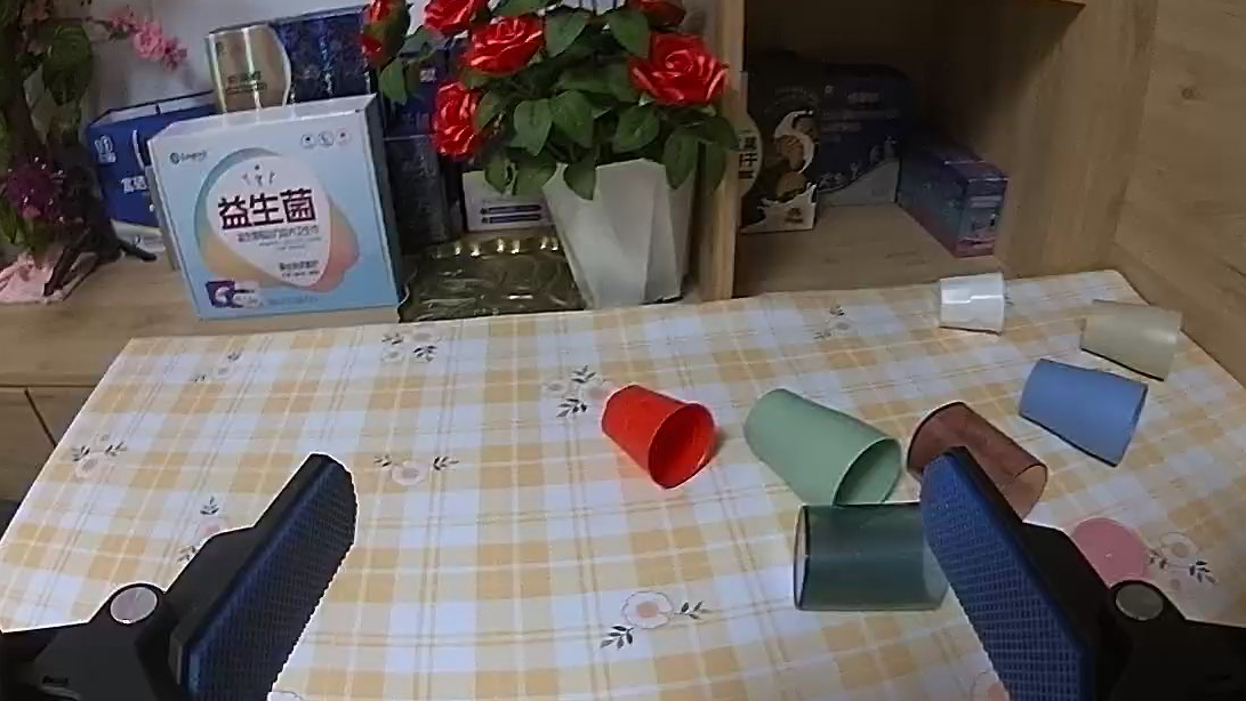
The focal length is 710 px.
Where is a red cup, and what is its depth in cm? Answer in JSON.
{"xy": [667, 435], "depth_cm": 52.5}
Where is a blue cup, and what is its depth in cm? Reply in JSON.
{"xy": [1092, 410], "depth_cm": 48.0}
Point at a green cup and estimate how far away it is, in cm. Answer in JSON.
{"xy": [831, 456], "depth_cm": 44.4}
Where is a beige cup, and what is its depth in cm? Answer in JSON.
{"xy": [1136, 338], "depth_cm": 57.8}
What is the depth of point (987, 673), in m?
0.337
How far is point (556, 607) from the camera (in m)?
0.406
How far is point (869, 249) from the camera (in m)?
0.908
